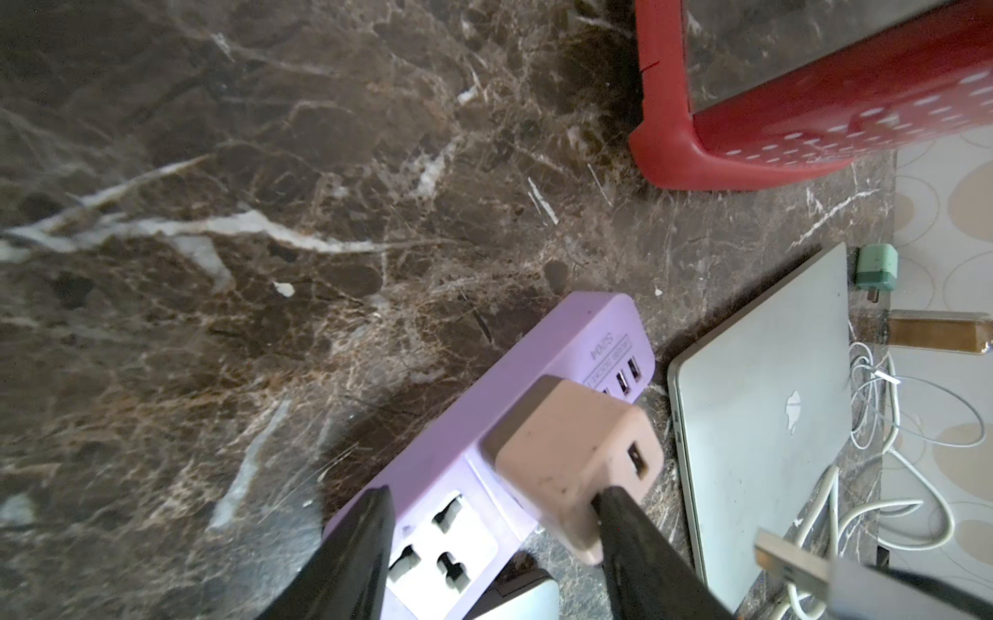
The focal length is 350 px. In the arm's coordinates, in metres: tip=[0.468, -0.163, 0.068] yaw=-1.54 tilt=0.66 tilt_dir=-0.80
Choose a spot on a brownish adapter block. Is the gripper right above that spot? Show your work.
Brownish adapter block: pixel (574, 442)
Going straight down, the gripper lands at: (444, 456)
Error right in the picture: about 0.023 m
Error up in the picture: about 0.013 m
Picture right, in the arm's axes = (cos(yaw), sin(yaw)) = (cos(-1.54), sin(-1.54)) = (0.031, -1.000)
Picture up, in the arm's axes = (-sin(yaw), cos(yaw)) = (1.000, 0.031)
Move = error right * picture right + error up * picture up = 0.023 * (0.031, -1.000) + 0.013 * (1.000, 0.031) = (0.014, -0.023) m
Goal = tip + move = (0.468, -0.163) + (0.014, -0.023) = (0.482, -0.186) m
Distance to move = sqrt(0.014^2 + (-0.023)^2) = 0.027 m
Lined up (within 0.02 m)? 0.027 >= 0.02, so no
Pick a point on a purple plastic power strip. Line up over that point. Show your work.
Purple plastic power strip: pixel (584, 341)
Going straight down, the gripper lands at: (444, 456)
Error right in the picture: about 0.063 m
Error up in the picture: about 0.034 m
Picture right, in the arm's axes = (cos(yaw), sin(yaw)) = (cos(-1.54), sin(-1.54)) = (0.031, -1.000)
Picture up, in the arm's axes = (-sin(yaw), cos(yaw)) = (1.000, 0.031)
Move = error right * picture right + error up * picture up = 0.063 * (0.031, -1.000) + 0.034 * (1.000, 0.031) = (0.036, -0.062) m
Goal = tip + move = (0.468, -0.163) + (0.036, -0.062) = (0.504, -0.225) m
Distance to move = sqrt(0.036^2 + (-0.062)^2) = 0.072 m
Lined up already (within 0.02 m)? 0.072 >= 0.02, so no
